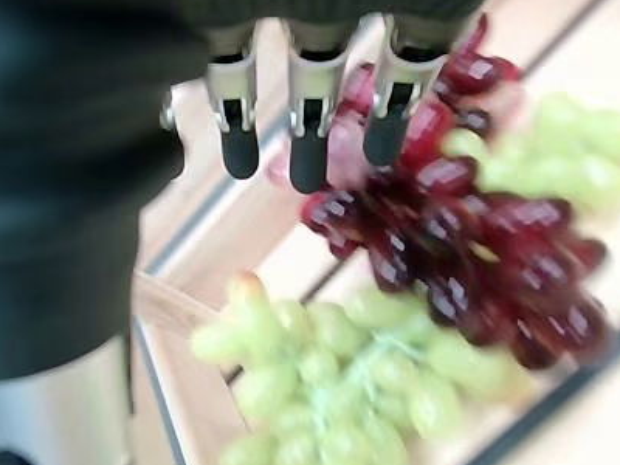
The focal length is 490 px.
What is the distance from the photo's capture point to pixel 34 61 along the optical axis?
1.69 inches

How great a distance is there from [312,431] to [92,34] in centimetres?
22.3

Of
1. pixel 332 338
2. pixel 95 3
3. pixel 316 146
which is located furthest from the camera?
pixel 332 338

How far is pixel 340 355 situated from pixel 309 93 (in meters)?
0.139

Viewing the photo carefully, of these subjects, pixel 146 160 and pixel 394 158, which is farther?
pixel 394 158

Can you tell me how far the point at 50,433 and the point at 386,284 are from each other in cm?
17.8

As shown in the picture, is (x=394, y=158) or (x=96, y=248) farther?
(x=394, y=158)

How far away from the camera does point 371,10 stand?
7.8 cm

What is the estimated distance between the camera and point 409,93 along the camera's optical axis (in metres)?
0.161

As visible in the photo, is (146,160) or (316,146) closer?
(146,160)

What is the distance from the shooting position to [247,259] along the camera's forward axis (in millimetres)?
368

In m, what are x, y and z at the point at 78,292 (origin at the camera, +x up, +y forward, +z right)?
(-0.007, 0.059, -0.029)

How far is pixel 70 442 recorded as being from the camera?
0.224 ft

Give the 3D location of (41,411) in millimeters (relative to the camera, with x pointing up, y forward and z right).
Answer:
(-25, 63, -38)

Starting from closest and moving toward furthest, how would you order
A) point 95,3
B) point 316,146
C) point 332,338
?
point 95,3, point 316,146, point 332,338

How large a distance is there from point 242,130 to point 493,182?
0.422ft

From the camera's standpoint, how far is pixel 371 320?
0.247 meters

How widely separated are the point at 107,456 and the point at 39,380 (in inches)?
0.88

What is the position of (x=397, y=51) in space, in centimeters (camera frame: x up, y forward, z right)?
(4.8, 14.3, 2.3)

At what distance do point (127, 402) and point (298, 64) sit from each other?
11.2cm

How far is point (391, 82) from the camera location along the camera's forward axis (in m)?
0.156

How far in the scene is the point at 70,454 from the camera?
2.72 inches

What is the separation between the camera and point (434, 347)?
0.227m
